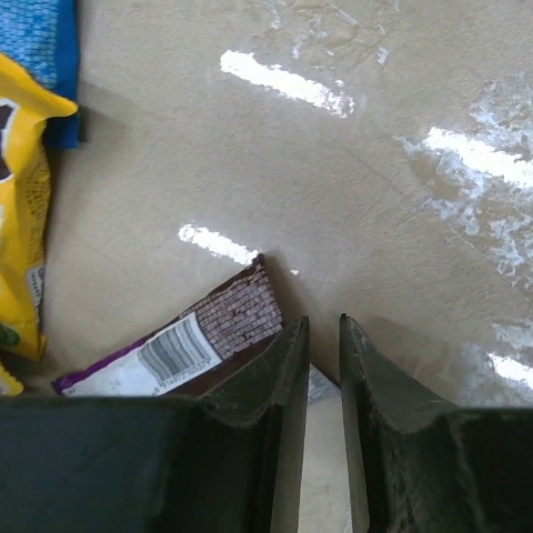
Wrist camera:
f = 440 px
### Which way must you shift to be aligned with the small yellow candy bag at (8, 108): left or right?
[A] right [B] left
[B] left

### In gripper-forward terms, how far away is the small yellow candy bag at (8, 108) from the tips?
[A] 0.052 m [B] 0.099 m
[A] 0.052 m

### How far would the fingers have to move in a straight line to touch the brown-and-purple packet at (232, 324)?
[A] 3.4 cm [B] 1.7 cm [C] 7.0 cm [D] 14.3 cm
[A] 3.4 cm

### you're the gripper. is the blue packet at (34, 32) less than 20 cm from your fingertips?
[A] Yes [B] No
[A] Yes

